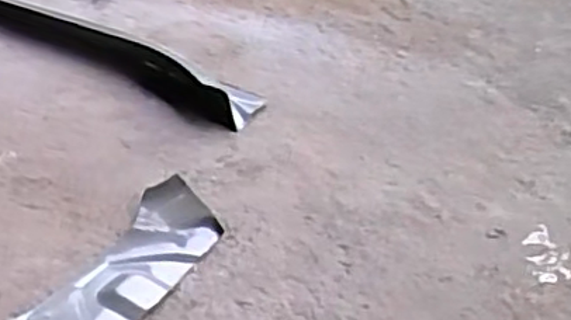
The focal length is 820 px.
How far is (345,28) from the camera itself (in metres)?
1.793

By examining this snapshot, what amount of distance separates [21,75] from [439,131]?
0.742 metres

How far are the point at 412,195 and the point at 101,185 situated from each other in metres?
0.461

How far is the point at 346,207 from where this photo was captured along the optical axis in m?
1.187

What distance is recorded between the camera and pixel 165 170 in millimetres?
1228

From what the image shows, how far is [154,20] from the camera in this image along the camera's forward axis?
171.1 cm

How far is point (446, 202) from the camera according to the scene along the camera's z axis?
1.217m

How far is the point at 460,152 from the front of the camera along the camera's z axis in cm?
135.3

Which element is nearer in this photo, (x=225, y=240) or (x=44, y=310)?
(x=44, y=310)

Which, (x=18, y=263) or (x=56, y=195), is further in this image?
(x=56, y=195)

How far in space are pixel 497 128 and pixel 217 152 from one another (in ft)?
1.679

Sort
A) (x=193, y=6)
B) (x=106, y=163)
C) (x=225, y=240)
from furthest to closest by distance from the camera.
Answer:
(x=193, y=6), (x=106, y=163), (x=225, y=240)

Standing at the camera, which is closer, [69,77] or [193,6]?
[69,77]

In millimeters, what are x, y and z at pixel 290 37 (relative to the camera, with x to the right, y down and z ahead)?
(10, -261, 1725)

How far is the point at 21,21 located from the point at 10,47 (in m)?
0.060

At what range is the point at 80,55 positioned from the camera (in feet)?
4.932

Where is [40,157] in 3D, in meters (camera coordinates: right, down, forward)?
(-0.370, -0.003, 1.225)

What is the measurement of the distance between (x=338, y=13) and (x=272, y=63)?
0.352 meters

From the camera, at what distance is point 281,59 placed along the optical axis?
1613 millimetres

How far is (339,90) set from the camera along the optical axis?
59.33 inches

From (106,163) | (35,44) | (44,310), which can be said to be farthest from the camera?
(35,44)

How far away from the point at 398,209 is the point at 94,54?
25.92 inches

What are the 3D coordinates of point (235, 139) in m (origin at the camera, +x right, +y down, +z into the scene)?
(-0.080, -0.033, 1.314)
